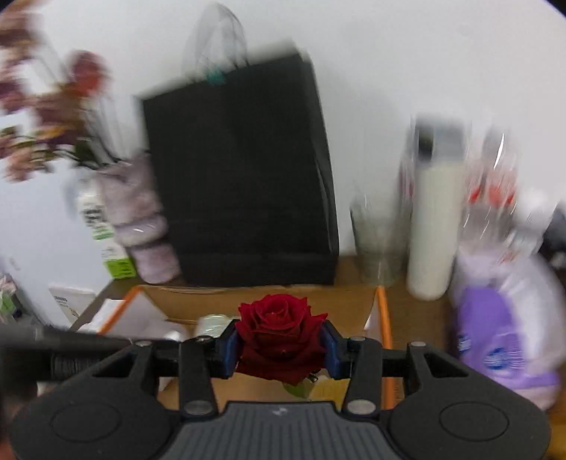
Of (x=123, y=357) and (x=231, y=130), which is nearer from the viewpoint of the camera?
(x=123, y=357)

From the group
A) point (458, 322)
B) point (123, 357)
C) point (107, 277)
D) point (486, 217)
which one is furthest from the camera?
point (107, 277)

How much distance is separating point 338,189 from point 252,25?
0.297 metres

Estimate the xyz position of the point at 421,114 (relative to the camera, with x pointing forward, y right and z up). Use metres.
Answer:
(0.345, 0.201, 0.174)

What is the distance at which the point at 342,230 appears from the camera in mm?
465

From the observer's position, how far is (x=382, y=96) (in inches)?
13.71

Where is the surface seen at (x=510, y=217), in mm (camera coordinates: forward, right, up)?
(329, 359, 33)

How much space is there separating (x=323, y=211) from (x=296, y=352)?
9.31 inches

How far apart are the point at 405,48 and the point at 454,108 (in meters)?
0.112

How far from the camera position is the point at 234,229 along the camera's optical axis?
387 mm

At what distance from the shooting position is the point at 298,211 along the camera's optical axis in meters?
0.345

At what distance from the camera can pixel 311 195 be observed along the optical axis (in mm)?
329

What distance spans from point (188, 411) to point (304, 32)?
431mm

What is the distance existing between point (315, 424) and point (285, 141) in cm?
29.5

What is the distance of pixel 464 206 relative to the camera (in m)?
0.343

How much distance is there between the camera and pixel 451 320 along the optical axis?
29.2 cm

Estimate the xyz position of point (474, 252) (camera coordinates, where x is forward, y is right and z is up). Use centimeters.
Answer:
(30.7, 25.6, -2.2)

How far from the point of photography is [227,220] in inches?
15.08

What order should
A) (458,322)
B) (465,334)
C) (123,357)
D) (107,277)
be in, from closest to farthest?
(123,357) → (465,334) → (458,322) → (107,277)

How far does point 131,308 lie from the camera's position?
1.079ft

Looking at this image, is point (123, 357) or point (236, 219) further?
point (236, 219)

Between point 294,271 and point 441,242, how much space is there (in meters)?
0.203

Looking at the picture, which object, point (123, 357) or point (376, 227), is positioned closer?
point (123, 357)
